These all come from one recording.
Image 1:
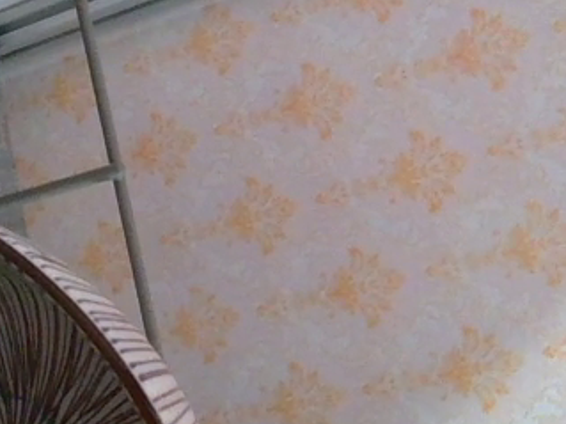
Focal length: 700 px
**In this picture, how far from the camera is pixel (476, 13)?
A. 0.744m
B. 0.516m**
B

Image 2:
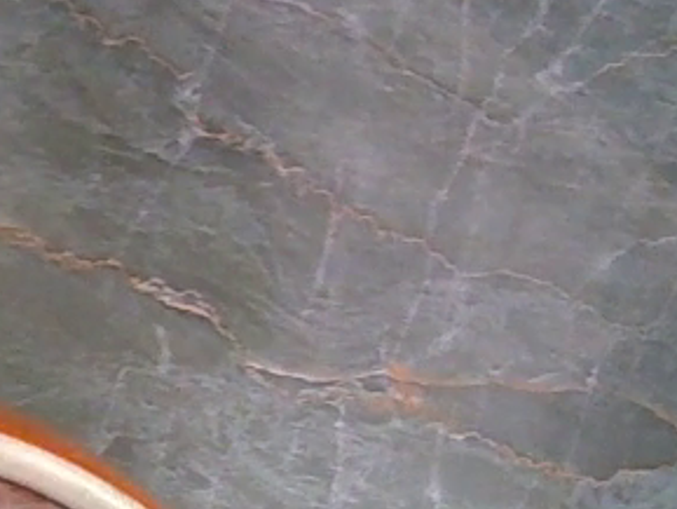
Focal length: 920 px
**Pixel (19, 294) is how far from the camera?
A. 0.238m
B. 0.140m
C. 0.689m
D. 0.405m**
B

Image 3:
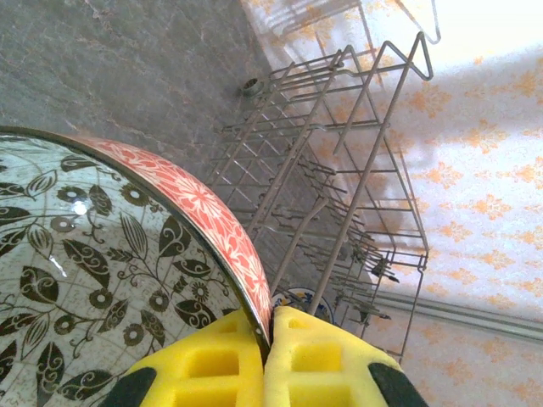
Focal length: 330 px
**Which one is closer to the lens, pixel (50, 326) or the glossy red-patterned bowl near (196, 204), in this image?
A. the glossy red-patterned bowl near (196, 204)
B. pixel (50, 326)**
A

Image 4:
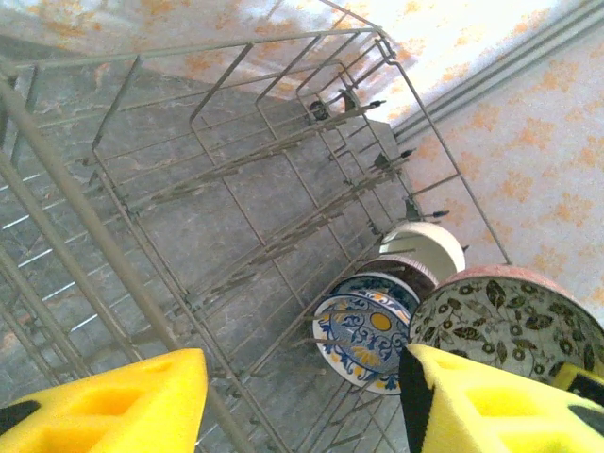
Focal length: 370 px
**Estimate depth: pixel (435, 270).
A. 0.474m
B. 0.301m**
A

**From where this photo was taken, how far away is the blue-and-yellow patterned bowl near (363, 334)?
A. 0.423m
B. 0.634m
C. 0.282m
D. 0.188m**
A

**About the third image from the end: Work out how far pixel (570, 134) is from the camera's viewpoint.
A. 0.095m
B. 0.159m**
B

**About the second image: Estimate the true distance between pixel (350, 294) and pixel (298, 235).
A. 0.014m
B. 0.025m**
A

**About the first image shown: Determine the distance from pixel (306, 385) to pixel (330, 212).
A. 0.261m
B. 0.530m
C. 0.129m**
C

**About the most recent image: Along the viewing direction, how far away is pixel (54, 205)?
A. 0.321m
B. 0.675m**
A

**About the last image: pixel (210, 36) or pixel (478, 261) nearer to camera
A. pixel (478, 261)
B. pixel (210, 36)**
B

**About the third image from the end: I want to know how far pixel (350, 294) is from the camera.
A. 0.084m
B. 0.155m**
B

